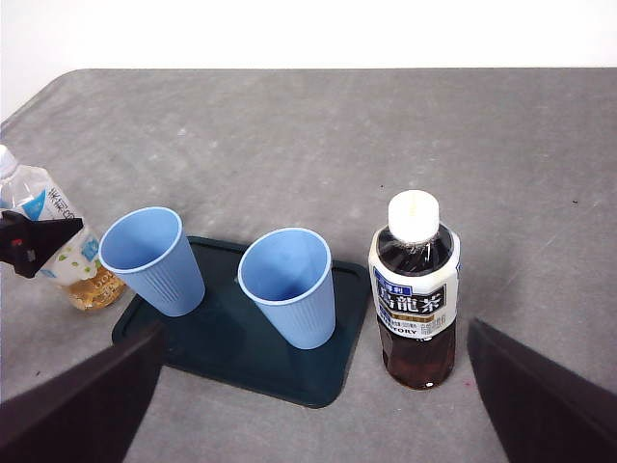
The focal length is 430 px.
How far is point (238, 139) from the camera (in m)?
0.682
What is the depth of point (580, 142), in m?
0.557
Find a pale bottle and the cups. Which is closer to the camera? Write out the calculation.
Pale bottle: pixel (67, 261), depth: about 44.7 cm
Cups: pixel (155, 261), depth: about 40.4 cm
Compare the depths: 40.4 < 44.7
Closer to the camera: cups
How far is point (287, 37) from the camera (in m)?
0.758
